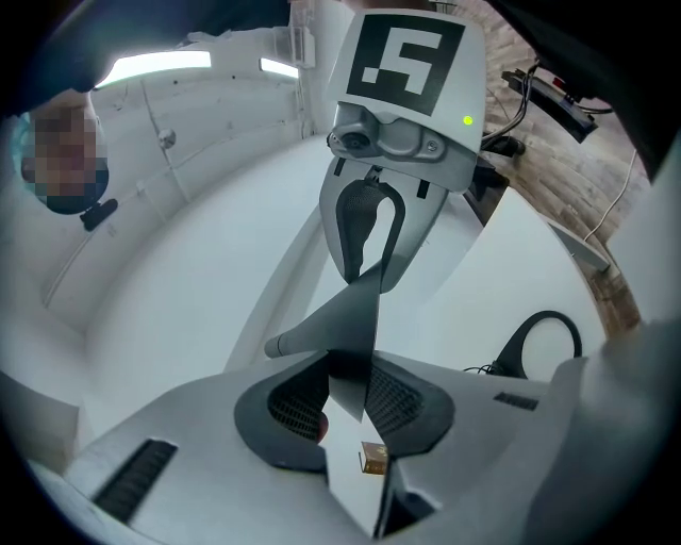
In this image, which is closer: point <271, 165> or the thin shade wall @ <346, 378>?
That would be the thin shade wall @ <346, 378>.
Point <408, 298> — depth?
It's 75.4cm away.
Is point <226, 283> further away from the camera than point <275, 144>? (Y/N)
N
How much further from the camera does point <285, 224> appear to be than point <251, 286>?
27.1cm more distance.
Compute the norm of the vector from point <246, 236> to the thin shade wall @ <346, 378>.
~97.6cm
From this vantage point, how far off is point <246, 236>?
Somewhere near 84.6cm.
